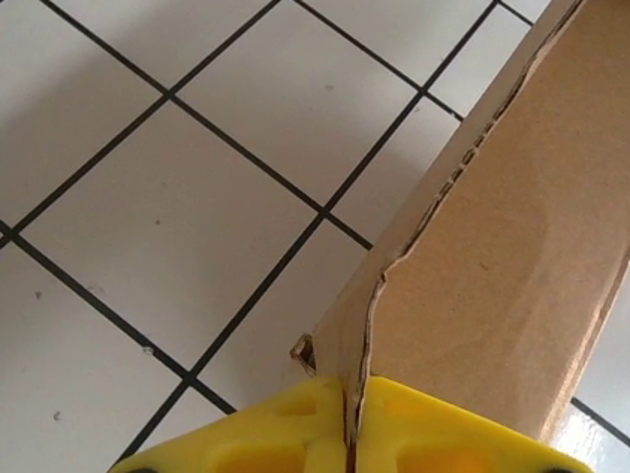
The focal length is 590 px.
### the camera and the cardboard at (566,219) less than 20 centimetres apart? Write 1 for yes and 0 for no.
1

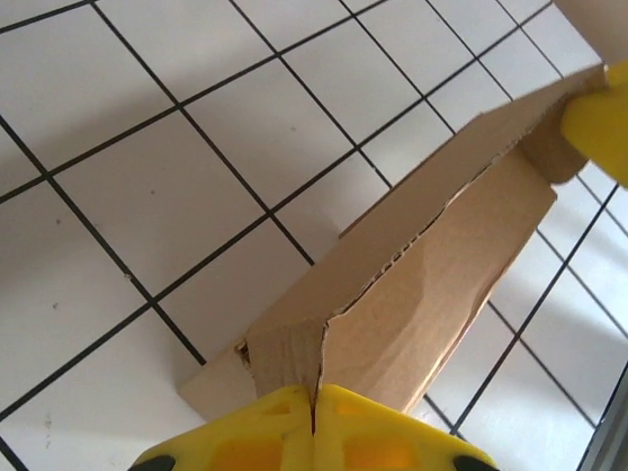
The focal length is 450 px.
### the camera and the paper box at (428,277) less than 30 centimetres apart? Write 1 for yes and 0 for no.
1

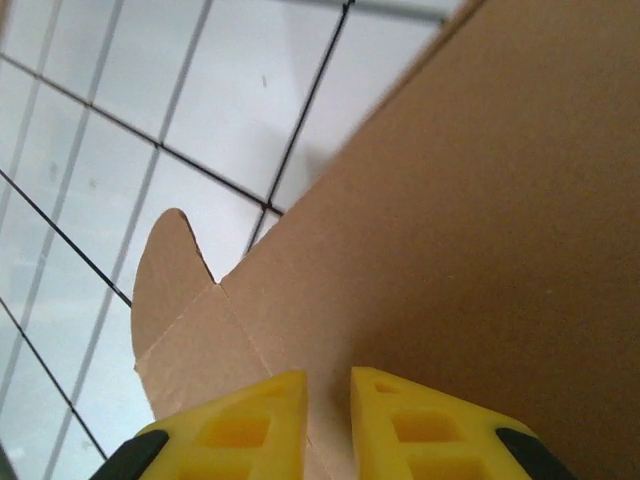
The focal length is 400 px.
### the camera and point (25,451) less than 10 centimetres apart? Write 1 for yes and 0 for no.
0

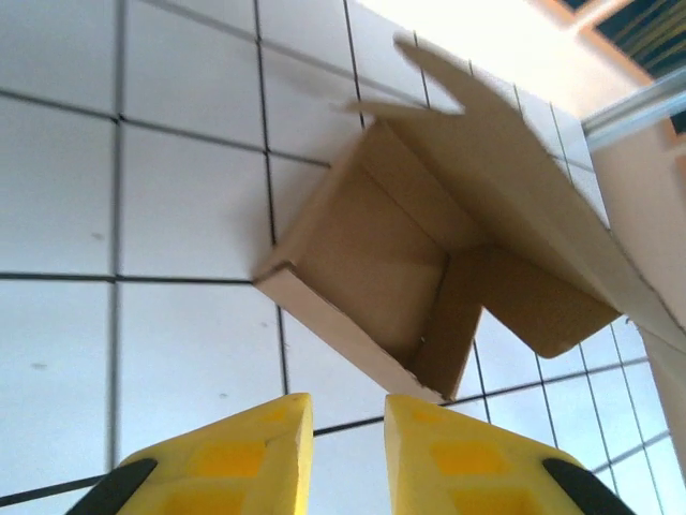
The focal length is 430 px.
### the camera and the paper box at (376,258) less than 78 centimetres apart? Write 1 for yes and 0 for no.
1

